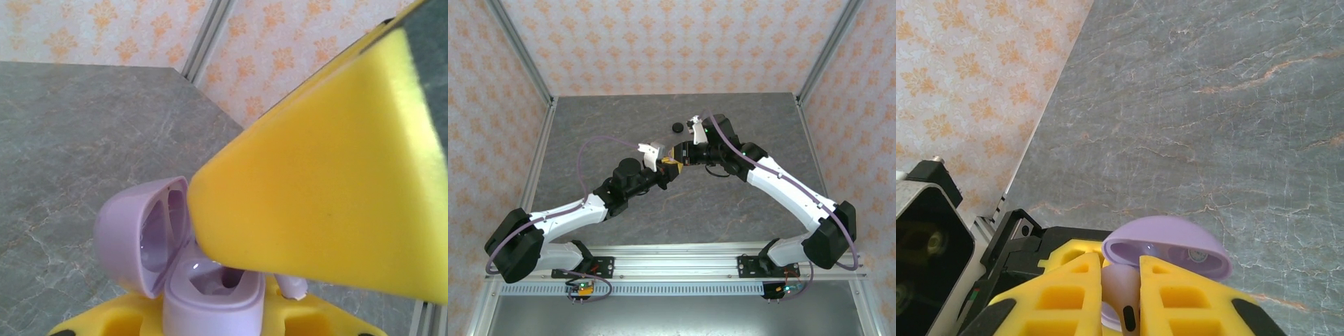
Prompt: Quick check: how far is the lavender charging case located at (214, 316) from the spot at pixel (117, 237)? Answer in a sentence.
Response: I get 2.5 cm.

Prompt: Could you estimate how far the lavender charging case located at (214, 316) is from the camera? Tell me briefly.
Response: Approximately 5.8 cm.

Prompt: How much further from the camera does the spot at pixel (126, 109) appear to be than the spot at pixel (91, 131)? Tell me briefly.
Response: By about 9.1 cm.

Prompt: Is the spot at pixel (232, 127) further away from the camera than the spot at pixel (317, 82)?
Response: yes

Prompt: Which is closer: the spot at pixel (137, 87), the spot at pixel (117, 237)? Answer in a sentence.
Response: I'd say the spot at pixel (117, 237).

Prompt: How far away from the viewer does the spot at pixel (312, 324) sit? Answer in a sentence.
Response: The depth is 7.1 cm.

